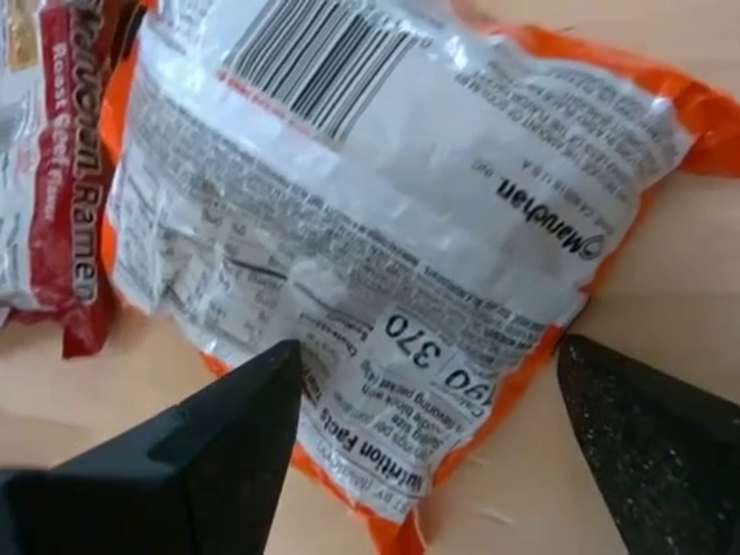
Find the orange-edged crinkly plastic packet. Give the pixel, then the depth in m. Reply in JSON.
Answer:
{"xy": [380, 245], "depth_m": 0.084}

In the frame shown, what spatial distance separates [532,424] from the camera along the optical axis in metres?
0.110

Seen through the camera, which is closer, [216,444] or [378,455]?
[216,444]

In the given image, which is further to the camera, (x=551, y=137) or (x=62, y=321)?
(x=62, y=321)

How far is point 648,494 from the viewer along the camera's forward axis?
0.262ft

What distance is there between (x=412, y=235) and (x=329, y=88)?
29mm

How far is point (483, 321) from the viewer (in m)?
0.087

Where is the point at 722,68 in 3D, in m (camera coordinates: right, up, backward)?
(0.071, 0.042, -0.097)

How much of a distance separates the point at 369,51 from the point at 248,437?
6.5 centimetres

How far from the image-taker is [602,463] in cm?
9.5

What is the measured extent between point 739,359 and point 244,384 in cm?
9.2

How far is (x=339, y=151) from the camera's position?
0.273 feet

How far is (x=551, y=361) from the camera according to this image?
0.109m

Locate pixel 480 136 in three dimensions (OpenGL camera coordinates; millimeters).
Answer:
(18, 22, -79)

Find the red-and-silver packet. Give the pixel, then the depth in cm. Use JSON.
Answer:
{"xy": [6, 184], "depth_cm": 15.9}

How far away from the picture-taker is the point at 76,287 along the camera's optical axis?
160mm

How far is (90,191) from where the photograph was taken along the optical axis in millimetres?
162

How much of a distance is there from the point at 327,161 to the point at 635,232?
2.62 inches
